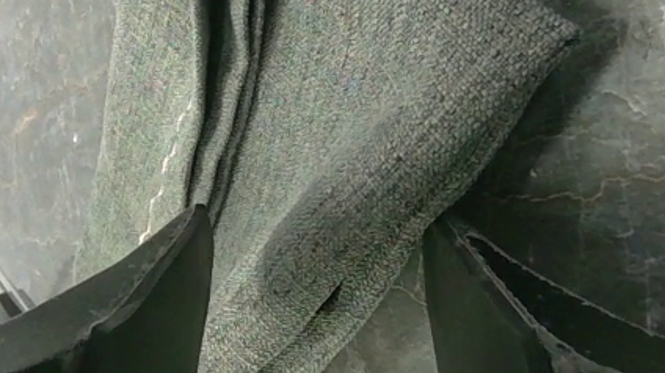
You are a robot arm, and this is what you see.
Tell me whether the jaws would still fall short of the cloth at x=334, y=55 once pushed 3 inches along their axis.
No
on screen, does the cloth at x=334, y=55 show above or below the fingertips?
Above
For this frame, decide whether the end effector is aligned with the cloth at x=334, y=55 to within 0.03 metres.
Yes
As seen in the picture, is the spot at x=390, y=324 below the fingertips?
Yes
